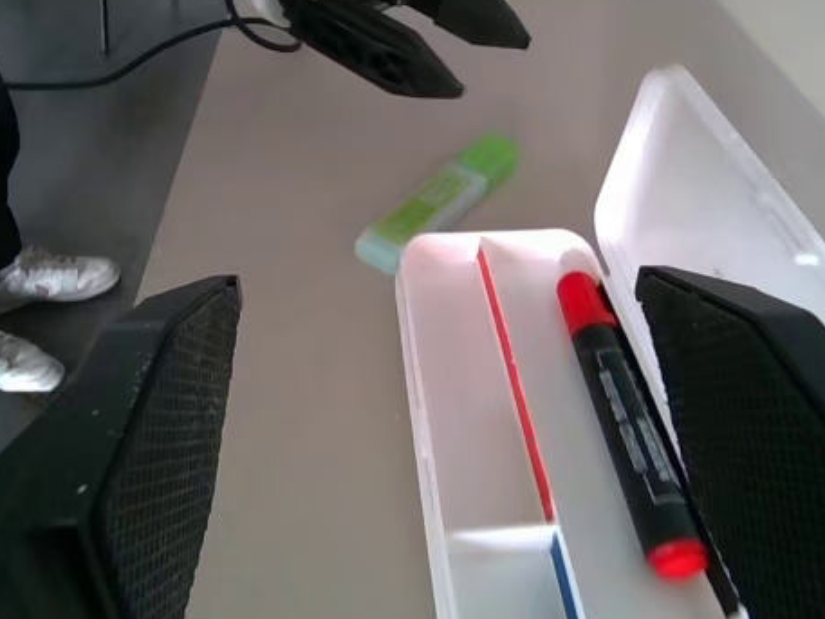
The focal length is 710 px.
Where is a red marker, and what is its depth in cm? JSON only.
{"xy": [667, 533], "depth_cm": 22.0}
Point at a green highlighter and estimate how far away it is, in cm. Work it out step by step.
Pixel: (444, 199)
Endpoints: (425, 185), (456, 223)
Size in pixels = sqrt((456 - 425)^2 + (223 - 185)^2) = 49 px
Actual size ≈ 2.5 cm
Distance from the camera = focal length * actual size / size in pixels = 710 * 2.5 / 49 = 36.2 cm
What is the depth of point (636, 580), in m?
0.227
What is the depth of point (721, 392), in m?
0.081
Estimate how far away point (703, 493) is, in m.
0.085
